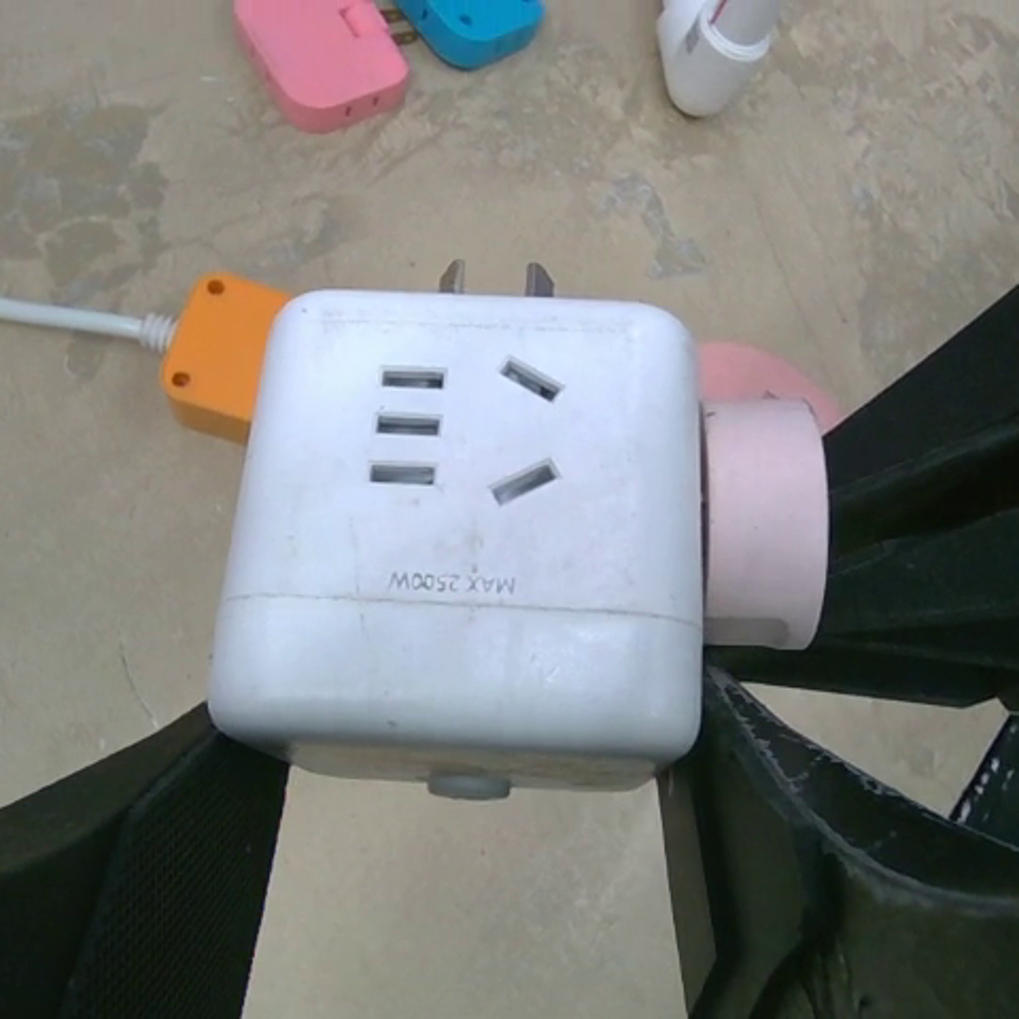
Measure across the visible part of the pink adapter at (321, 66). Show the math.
Real size ≈ 6.1 cm
Endpoints: (255, 66), (408, 66)
Size in the image = 408 − 255 = 153 px
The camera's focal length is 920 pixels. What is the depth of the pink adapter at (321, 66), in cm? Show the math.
Depth = focal length × real size ÷ size in the image = 920 × 6.1 ÷ 153 = 36.7 cm
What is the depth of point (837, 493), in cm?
14.7
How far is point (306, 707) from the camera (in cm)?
9.8
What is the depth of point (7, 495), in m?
0.309
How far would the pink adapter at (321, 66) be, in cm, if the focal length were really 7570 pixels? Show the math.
Depth = focal length × real size ÷ size in the image = 7570 × 6.1 ÷ 153 = 301.8 cm
